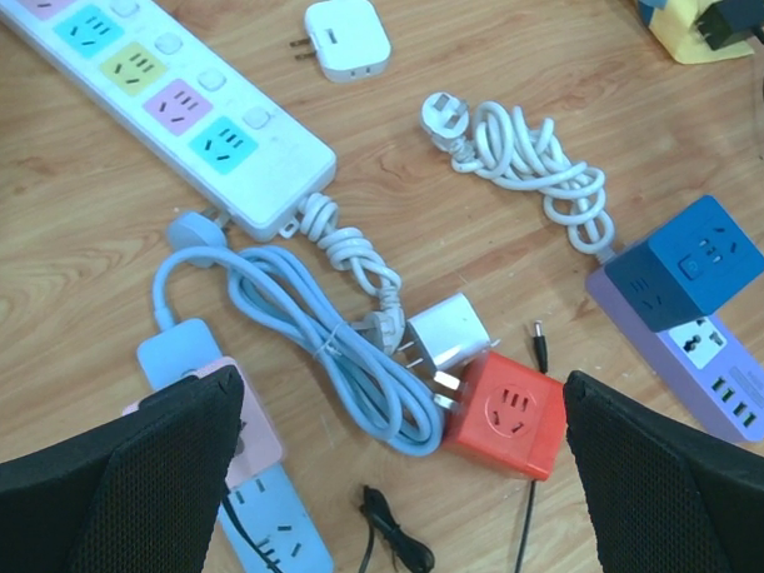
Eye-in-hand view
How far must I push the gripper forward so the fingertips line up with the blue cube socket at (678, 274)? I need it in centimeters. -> 14.3 cm
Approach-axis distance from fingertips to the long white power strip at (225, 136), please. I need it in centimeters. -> 23.6 cm
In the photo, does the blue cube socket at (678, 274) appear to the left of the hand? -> No
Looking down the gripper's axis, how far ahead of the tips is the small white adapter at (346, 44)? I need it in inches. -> 13.4 in
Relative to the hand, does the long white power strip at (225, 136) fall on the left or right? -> Left
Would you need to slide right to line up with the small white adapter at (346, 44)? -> No
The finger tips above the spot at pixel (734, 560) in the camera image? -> Yes
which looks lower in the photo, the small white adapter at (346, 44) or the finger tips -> The finger tips
